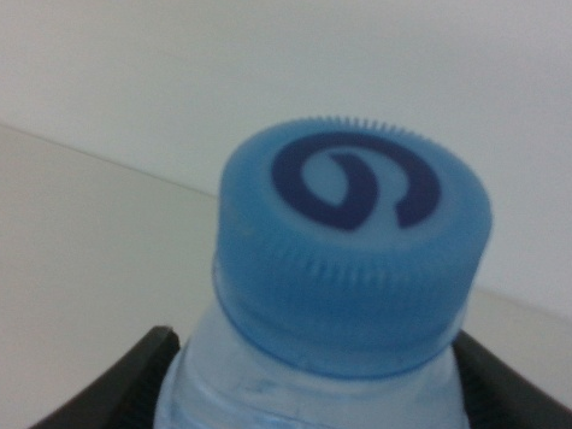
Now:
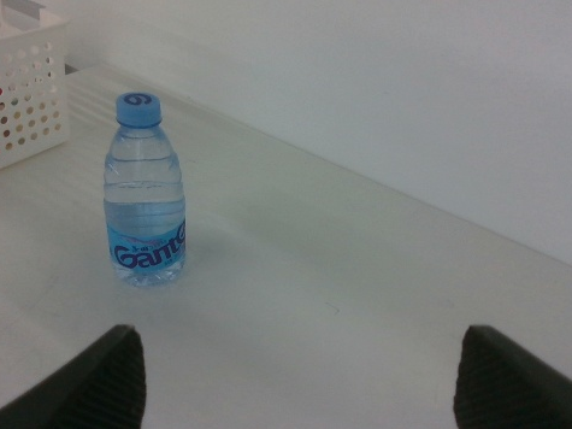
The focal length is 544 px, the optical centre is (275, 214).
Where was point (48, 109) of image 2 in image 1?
out of view
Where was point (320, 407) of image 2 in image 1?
out of view
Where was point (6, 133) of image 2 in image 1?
out of view
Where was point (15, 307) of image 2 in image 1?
out of view
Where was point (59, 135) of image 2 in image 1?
out of view
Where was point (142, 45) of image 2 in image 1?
out of view
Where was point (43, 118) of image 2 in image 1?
out of view
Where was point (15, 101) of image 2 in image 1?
out of view
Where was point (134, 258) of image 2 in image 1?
out of view
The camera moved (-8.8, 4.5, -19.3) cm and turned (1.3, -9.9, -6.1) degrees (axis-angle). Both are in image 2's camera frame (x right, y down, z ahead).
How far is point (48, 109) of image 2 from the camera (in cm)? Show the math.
Same point in image 1: out of view, so can't triangulate
Depth by eye ≈ 60.7 cm
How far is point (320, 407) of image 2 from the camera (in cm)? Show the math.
Same point in image 1: out of view, so can't triangulate
Depth by eye ≈ 40.0 cm
